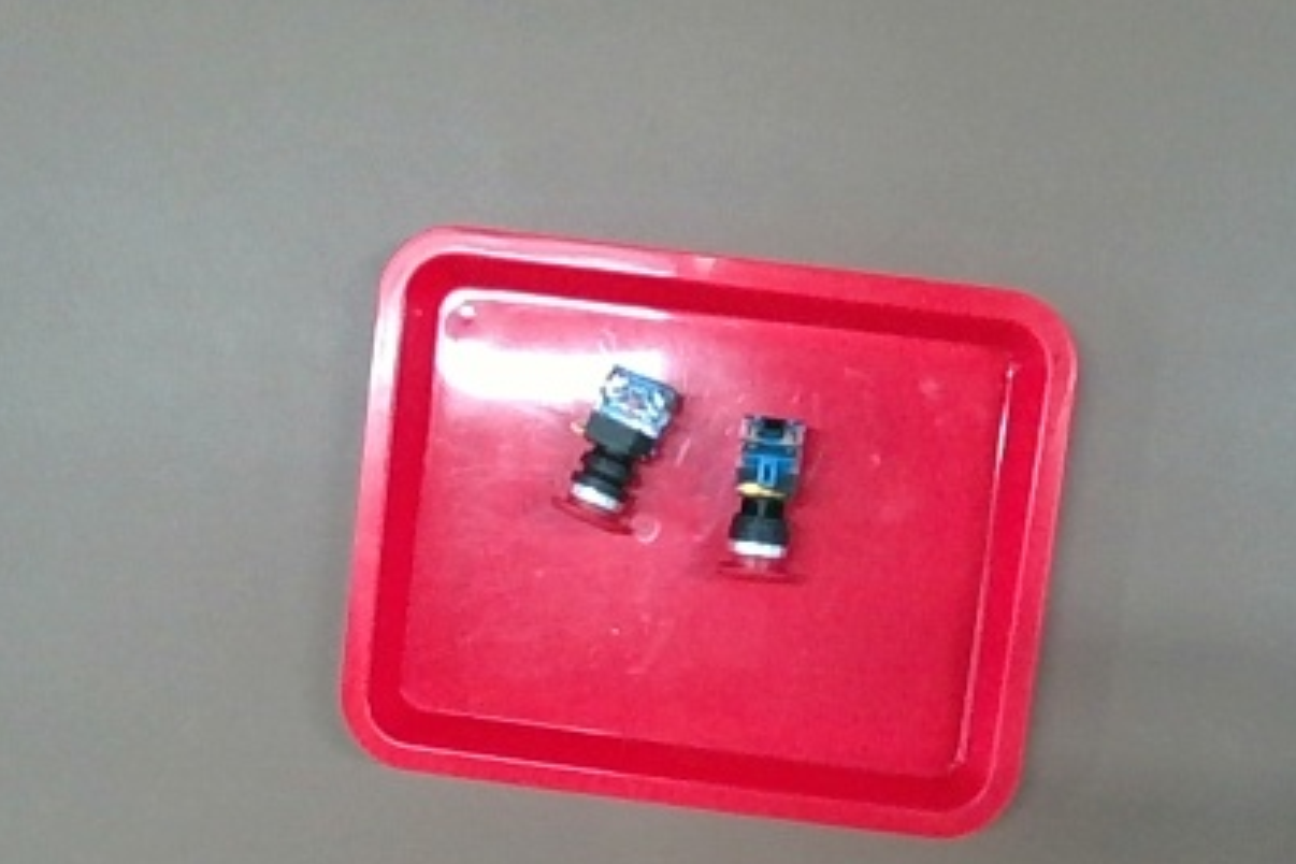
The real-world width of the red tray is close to 331 millimetres.
